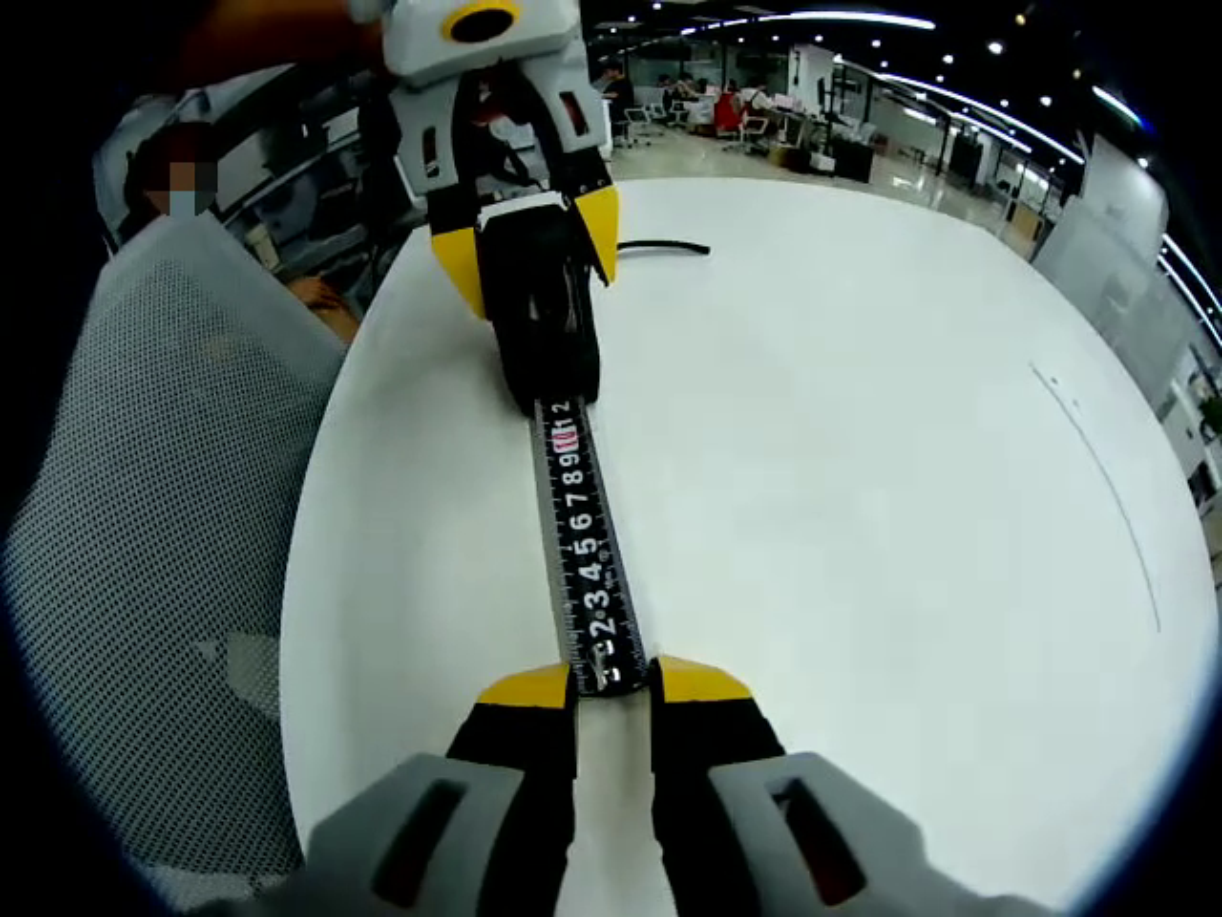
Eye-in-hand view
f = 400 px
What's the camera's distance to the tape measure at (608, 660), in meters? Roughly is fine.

0.11 meters.

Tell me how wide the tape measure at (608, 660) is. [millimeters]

25 millimeters.

